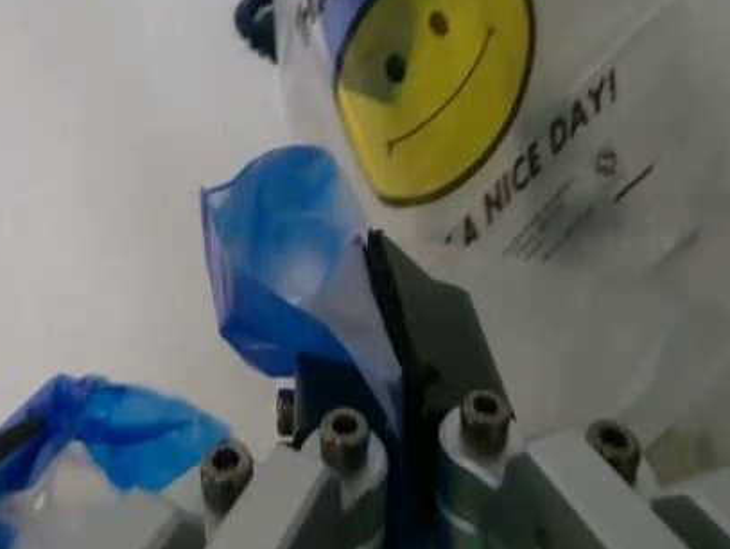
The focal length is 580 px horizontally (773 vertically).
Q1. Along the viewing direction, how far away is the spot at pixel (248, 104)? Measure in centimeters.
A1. 50.5cm.

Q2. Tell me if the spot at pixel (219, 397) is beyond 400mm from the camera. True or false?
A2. True.

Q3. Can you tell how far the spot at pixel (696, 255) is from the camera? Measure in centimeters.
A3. 45.9cm.

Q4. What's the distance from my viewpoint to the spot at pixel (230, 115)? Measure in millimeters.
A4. 512mm.

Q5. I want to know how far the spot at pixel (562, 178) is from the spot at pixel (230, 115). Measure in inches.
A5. 11.0in.

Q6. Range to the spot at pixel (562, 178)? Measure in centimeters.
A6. 42.1cm.

